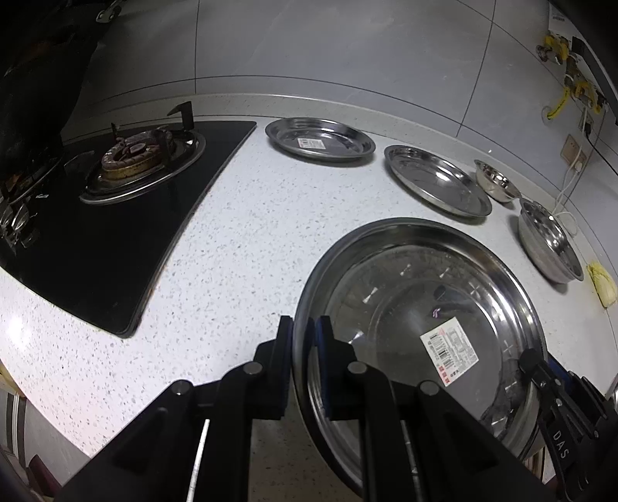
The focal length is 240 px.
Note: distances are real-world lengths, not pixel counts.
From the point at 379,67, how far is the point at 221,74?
32.0cm

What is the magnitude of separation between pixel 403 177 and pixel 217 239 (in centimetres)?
23.9

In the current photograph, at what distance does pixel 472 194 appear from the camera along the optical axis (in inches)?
12.43

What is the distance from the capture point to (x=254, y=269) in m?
0.176

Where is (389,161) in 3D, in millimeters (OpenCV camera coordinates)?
(120, -141, 303)

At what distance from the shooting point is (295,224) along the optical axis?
213 mm

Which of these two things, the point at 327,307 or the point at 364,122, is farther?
the point at 364,122

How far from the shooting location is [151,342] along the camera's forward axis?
0.412 ft

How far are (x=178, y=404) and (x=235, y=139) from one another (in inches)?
13.73

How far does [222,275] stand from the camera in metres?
0.168

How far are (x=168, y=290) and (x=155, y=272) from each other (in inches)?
0.72

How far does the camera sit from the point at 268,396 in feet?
0.229

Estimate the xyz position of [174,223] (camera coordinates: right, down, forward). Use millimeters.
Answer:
(-117, -32, 188)

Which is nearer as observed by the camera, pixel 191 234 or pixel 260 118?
pixel 191 234

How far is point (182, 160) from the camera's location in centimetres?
25.1

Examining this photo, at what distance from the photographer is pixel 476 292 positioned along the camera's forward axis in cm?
16.4

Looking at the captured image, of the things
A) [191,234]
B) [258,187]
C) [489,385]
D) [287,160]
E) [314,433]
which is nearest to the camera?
[314,433]

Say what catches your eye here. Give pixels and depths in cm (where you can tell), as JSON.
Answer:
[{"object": "large bowl", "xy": [548, 241]}, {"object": "black gas hob", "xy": [116, 200], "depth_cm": 19.8}, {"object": "burner", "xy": [135, 154], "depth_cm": 23.6}, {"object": "medium plate", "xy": [436, 179], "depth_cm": 33.5}, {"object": "large steel plate", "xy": [417, 305], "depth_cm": 15.4}, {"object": "sticker", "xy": [318, 143], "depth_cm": 34.9}]
